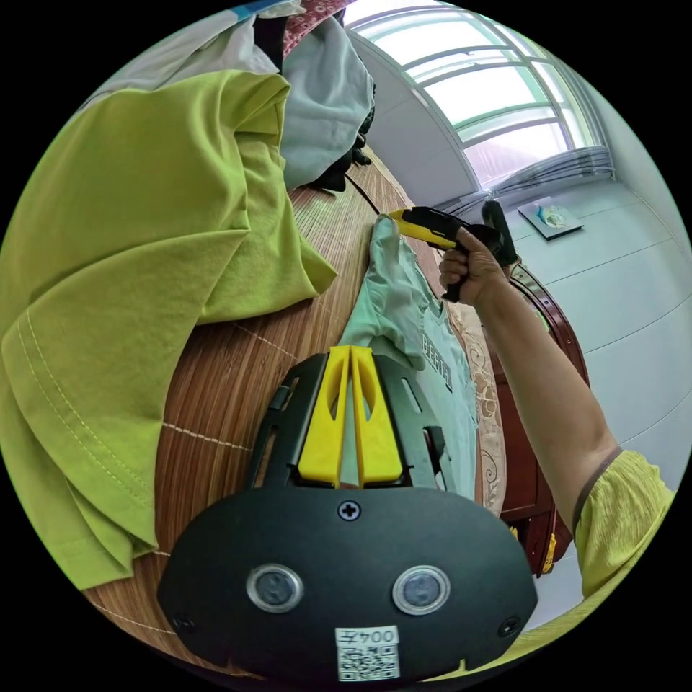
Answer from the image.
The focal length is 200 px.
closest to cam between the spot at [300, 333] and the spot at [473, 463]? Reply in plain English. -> Between the spot at [300, 333] and the spot at [473, 463], the one that comes first in depth is the spot at [300, 333].
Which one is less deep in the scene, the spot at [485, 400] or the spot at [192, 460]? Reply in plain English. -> The nearer to the camera, of the spot at [485, 400] and the spot at [192, 460], is the spot at [192, 460].
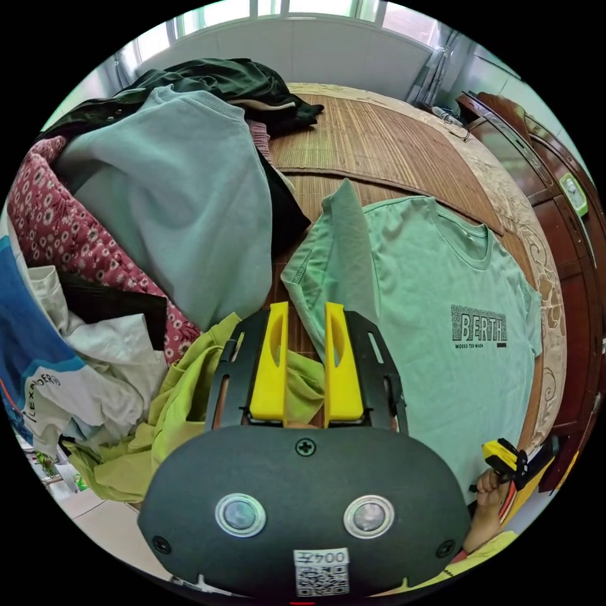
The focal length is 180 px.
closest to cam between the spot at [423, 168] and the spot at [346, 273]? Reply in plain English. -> Between the spot at [423, 168] and the spot at [346, 273], the one that comes first in depth is the spot at [346, 273].
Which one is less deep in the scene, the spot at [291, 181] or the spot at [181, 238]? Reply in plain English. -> The nearer to the camera, of the spot at [291, 181] and the spot at [181, 238], is the spot at [181, 238].
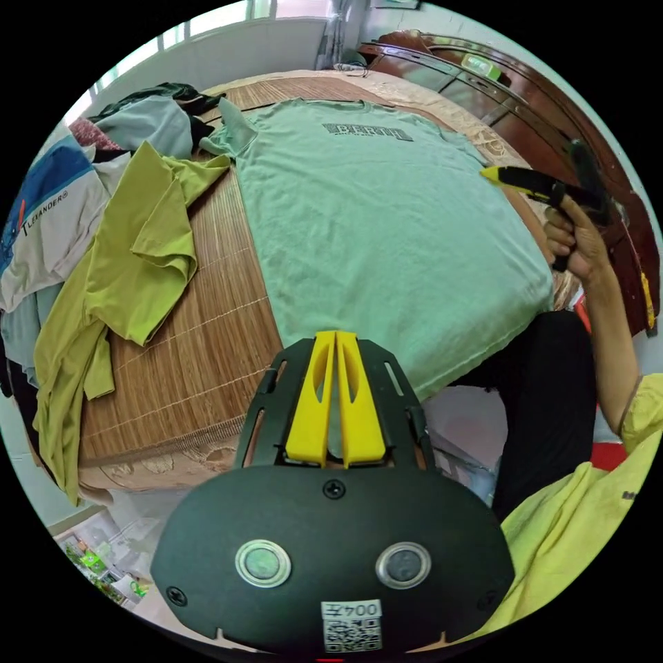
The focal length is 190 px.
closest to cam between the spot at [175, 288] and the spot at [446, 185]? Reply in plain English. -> Between the spot at [175, 288] and the spot at [446, 185], the one that comes first in depth is the spot at [175, 288].
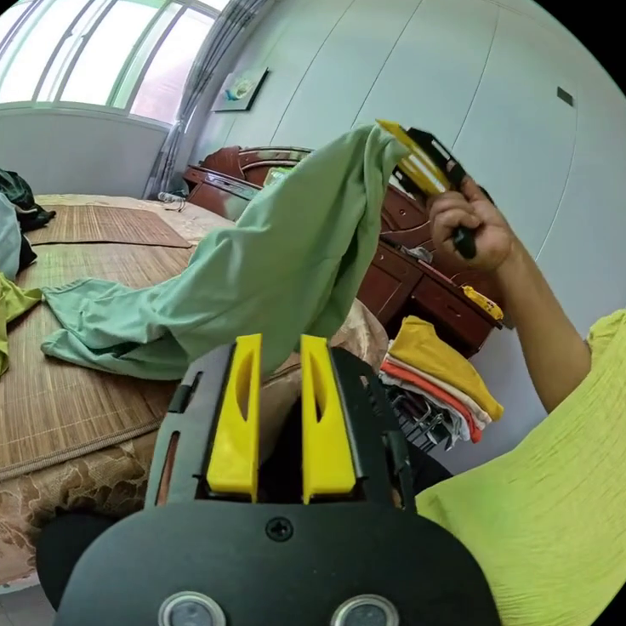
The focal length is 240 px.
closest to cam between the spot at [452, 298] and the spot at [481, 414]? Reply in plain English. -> Between the spot at [452, 298] and the spot at [481, 414], the one that comes first in depth is the spot at [481, 414].
